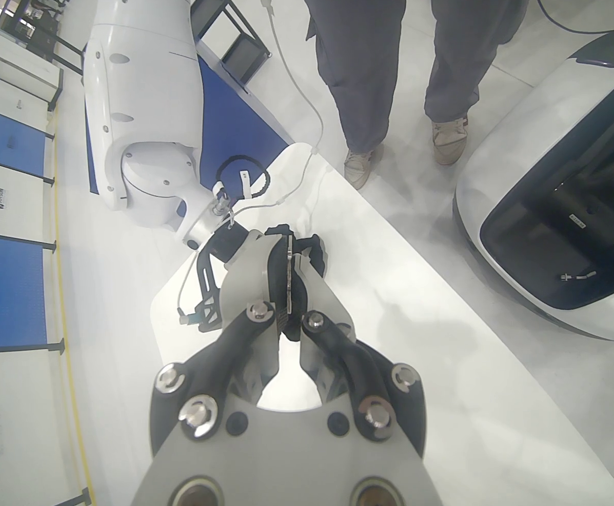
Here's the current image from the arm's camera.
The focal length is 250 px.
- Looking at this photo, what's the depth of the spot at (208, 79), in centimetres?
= 49.8
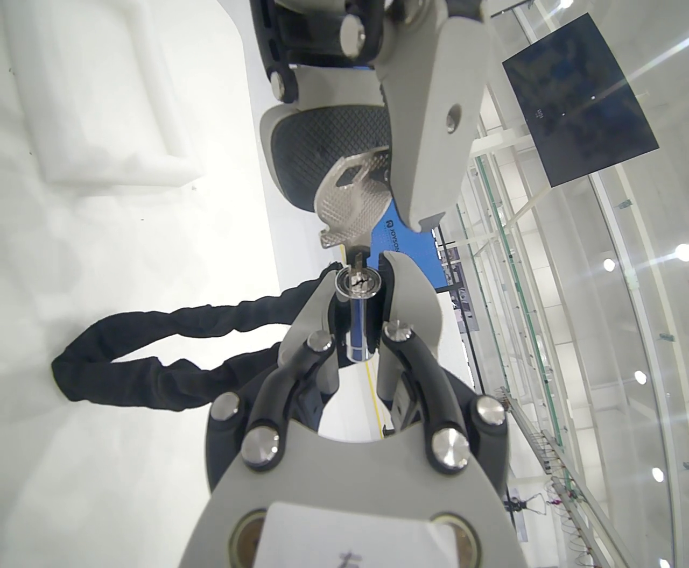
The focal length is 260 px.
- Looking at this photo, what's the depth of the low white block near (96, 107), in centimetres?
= 23.8
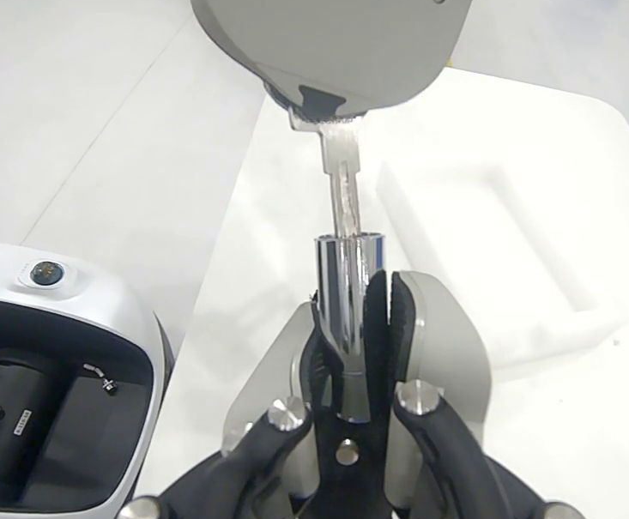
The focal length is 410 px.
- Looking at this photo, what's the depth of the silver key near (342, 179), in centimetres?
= 10.6
